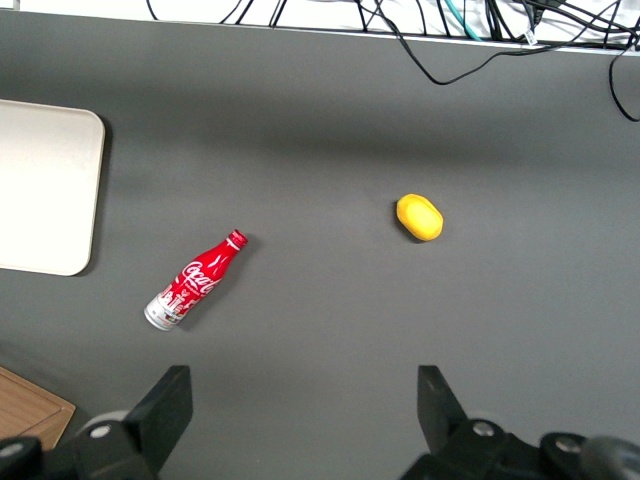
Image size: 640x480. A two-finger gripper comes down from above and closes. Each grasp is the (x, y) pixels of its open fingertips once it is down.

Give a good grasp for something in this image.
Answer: [[401, 232], [435, 202]]

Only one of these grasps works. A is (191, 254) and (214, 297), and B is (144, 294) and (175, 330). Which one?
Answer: A

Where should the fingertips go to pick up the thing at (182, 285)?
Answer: [[181, 262], [213, 297]]

